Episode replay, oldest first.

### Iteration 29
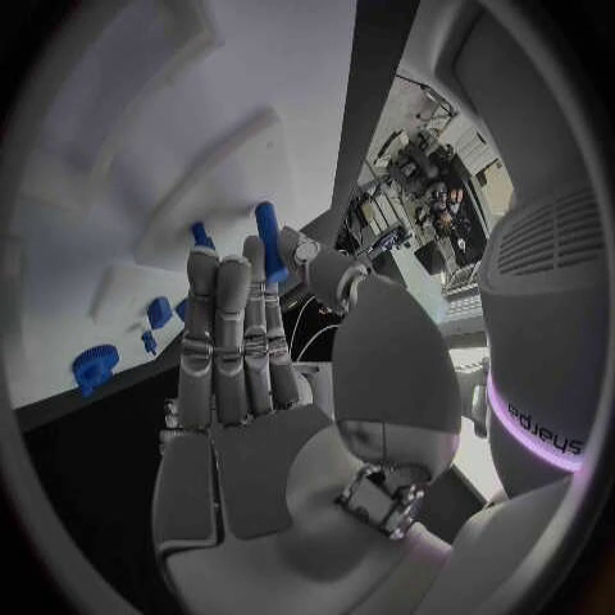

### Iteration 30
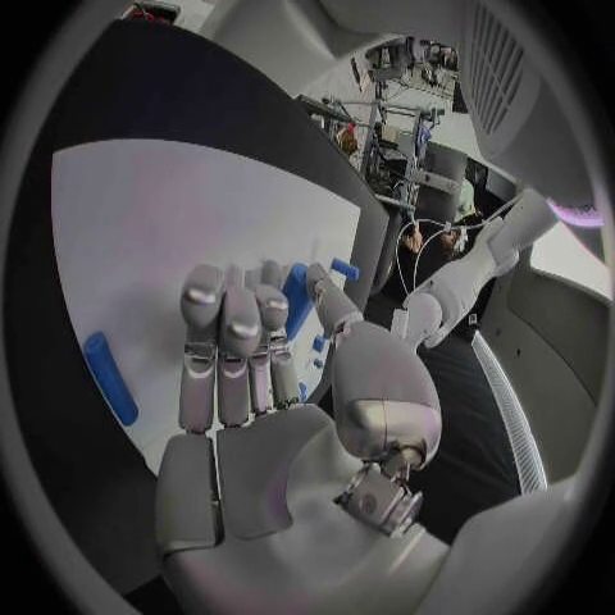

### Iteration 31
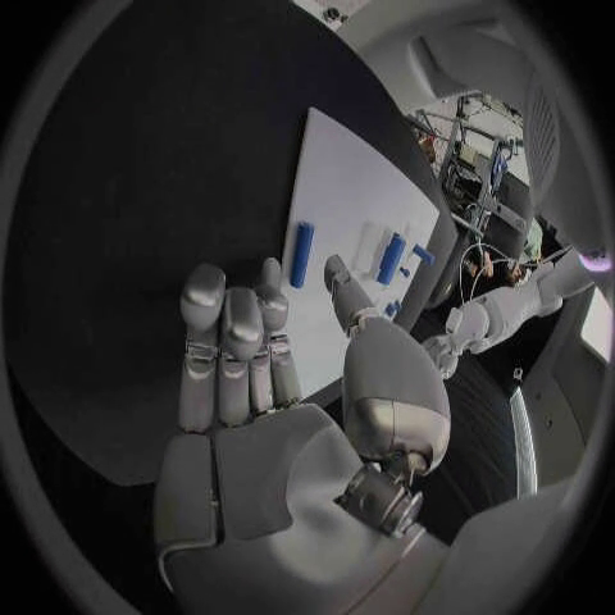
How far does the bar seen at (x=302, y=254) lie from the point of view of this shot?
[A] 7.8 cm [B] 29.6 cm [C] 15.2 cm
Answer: C
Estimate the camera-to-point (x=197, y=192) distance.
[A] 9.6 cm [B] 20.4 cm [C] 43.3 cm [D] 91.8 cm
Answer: A
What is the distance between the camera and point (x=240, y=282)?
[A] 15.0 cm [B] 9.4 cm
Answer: A
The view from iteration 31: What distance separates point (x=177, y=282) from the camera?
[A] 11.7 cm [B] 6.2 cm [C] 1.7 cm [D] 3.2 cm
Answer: A
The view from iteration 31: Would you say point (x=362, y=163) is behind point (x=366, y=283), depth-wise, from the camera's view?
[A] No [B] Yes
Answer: A
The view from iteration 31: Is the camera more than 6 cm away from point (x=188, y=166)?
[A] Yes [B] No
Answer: A
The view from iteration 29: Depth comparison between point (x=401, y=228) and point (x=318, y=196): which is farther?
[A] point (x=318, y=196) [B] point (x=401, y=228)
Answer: B
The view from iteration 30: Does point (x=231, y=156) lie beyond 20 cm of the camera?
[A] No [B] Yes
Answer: A
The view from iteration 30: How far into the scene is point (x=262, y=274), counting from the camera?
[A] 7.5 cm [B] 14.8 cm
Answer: B
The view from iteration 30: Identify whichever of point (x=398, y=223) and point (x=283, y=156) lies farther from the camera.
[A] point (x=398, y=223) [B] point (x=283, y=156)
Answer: A
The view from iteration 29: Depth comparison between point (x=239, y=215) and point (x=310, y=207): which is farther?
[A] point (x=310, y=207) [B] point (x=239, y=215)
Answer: A
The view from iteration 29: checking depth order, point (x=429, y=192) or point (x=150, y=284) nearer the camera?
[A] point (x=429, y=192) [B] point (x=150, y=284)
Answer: B
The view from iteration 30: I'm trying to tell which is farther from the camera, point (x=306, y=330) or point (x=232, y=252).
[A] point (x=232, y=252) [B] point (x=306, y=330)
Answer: B
